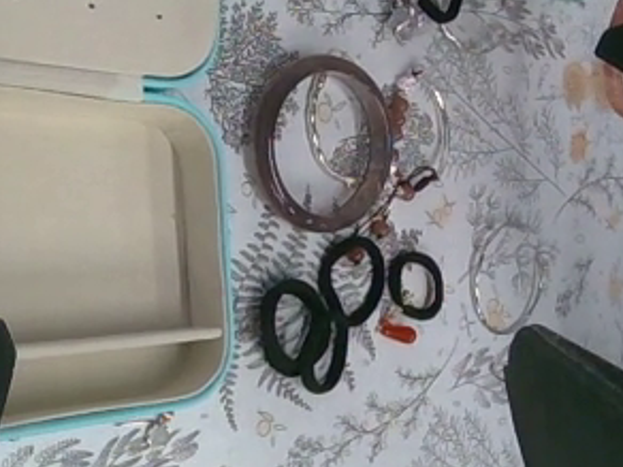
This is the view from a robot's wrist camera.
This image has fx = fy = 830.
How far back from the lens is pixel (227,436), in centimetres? about 34.8 centimetres
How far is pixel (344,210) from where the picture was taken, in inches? about 15.0 inches
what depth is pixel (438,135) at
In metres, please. about 0.436 metres
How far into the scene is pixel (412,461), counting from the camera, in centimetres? about 43.4 centimetres
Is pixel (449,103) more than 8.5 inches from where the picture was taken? yes
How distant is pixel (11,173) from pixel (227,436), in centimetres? about 14.6 centimetres
